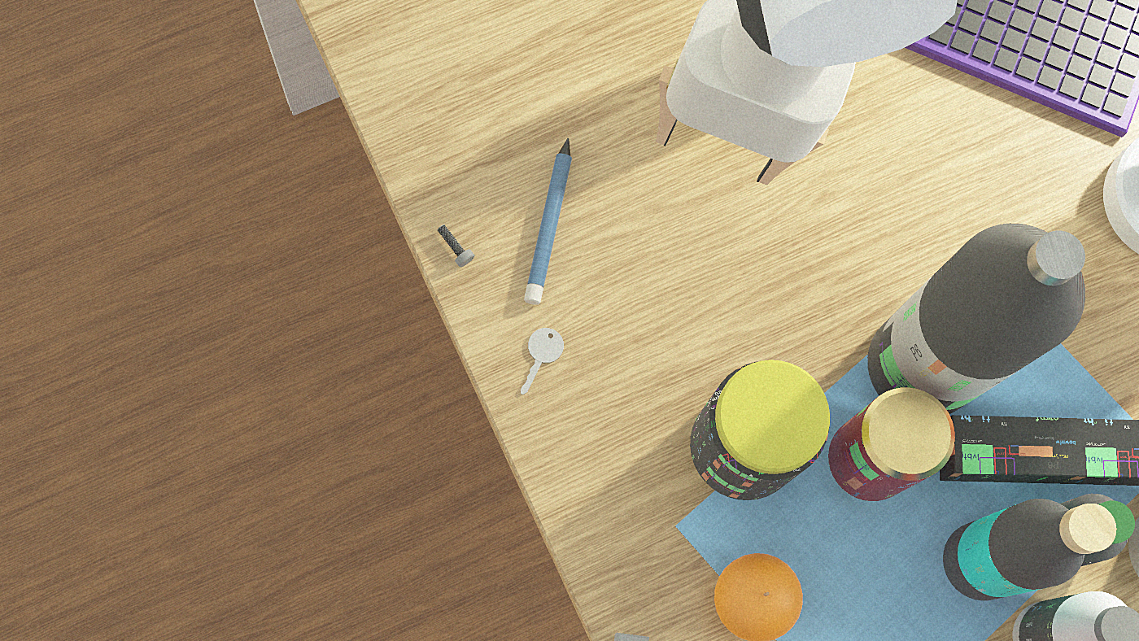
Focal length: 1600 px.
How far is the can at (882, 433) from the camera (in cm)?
109.6
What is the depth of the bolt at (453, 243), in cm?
131.6
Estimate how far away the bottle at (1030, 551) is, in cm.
105.5
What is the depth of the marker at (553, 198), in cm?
130.8
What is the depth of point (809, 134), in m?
0.839
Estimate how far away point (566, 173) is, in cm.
126.6
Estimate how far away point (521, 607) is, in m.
1.986
